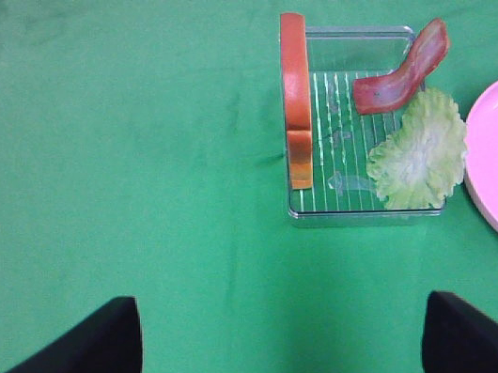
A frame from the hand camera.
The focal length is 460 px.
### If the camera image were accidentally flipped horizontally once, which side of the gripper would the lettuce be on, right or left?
left

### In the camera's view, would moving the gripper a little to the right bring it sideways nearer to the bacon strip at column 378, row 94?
yes

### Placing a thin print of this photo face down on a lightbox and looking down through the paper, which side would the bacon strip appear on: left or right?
left

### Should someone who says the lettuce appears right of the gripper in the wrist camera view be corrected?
no

